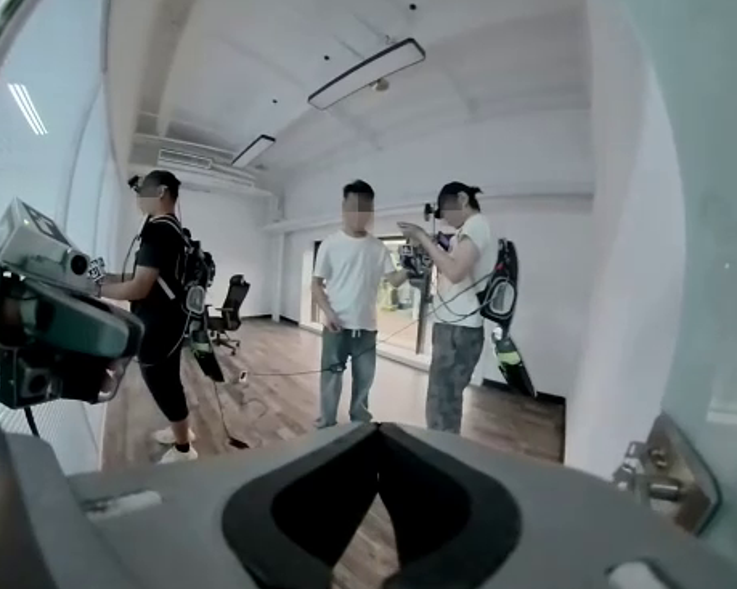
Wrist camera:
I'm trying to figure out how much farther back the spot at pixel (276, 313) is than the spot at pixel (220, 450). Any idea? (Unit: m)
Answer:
3.80 m.
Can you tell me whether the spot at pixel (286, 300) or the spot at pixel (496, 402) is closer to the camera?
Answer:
The spot at pixel (496, 402).
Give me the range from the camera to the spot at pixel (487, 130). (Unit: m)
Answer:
2.24 m.
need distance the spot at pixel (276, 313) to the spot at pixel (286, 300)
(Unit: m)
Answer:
0.36 m.
